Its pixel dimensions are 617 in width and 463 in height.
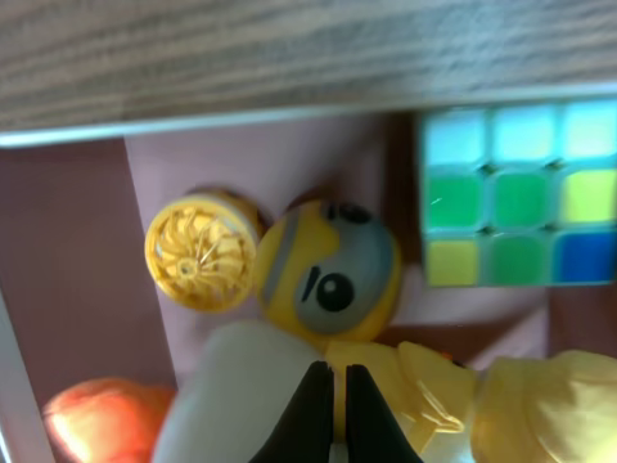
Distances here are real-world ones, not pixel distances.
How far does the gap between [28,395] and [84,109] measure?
12.2 cm

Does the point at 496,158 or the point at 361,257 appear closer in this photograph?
the point at 496,158

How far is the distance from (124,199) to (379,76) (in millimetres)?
124

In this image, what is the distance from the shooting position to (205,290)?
0.590ft

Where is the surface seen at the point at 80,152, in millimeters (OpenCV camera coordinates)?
(-87, -31, 167)

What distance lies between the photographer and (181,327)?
0.717ft

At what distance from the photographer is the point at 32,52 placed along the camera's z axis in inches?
7.62

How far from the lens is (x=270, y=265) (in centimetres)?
14.8

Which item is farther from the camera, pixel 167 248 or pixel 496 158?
pixel 167 248

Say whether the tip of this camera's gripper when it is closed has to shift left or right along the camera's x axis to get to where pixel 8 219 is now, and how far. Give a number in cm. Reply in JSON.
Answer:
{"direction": "left", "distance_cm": 9.7}

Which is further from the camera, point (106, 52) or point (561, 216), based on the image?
point (106, 52)

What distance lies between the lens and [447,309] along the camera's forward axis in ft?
0.622

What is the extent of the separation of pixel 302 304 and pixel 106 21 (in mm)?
148

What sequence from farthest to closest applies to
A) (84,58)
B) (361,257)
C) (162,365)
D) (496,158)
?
(162,365), (84,58), (361,257), (496,158)

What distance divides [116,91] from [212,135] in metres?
0.047

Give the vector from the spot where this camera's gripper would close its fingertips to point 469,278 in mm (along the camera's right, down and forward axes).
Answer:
(44, -20, 31)

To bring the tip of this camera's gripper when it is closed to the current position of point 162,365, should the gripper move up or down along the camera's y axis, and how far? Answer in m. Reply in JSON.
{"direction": "down", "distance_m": 0.034}

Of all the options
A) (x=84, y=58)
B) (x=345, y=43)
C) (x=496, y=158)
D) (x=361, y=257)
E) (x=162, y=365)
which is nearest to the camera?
(x=496, y=158)

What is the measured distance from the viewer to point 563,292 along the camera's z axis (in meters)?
0.166

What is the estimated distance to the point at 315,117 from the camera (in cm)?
17.8

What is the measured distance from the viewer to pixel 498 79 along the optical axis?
6.32 inches

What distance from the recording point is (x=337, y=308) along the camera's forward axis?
0.141 metres

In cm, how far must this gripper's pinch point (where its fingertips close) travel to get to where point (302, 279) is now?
5.1

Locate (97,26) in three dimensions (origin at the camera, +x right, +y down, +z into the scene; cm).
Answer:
(-9.0, -8.8, 18.5)

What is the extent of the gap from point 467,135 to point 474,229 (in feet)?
0.092

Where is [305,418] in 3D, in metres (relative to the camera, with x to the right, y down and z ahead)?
(0.000, 0.030, 0.067)

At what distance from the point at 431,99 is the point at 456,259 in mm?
75
